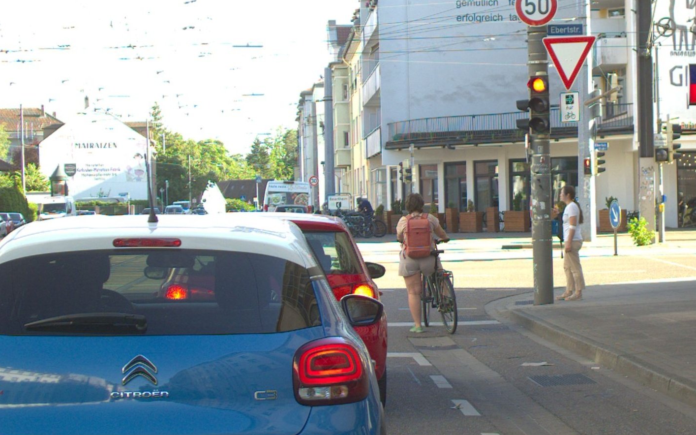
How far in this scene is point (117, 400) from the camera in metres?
5.61

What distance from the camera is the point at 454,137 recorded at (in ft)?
242

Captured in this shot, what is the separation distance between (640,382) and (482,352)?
12.5 feet

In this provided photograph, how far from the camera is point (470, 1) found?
73888 mm

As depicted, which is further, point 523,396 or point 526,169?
point 526,169

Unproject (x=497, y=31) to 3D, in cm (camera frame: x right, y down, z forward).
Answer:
(656, -810, 7401)

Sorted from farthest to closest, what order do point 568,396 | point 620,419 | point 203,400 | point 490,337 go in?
point 490,337 → point 568,396 → point 620,419 → point 203,400

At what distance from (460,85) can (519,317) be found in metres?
52.2

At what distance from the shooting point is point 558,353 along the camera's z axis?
1713cm

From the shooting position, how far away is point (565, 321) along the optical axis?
19.6 meters

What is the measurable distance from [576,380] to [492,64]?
60.0m

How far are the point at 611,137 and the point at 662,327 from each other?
154 ft

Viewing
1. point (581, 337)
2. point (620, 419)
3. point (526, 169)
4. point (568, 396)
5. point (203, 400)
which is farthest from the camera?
point (526, 169)

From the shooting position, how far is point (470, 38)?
73.9 meters

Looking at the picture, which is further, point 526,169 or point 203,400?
point 526,169

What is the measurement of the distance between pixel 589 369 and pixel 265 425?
10178 millimetres

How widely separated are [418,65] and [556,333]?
5534cm

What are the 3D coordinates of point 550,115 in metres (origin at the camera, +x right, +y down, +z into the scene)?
(8.90, -4.44, 74.10)

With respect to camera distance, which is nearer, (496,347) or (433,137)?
(496,347)

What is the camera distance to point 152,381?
564cm

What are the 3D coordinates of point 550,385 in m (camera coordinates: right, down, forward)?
(1.72, 1.42, 14.26)

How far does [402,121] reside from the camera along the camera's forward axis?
74021 mm

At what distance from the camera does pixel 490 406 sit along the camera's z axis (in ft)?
42.8
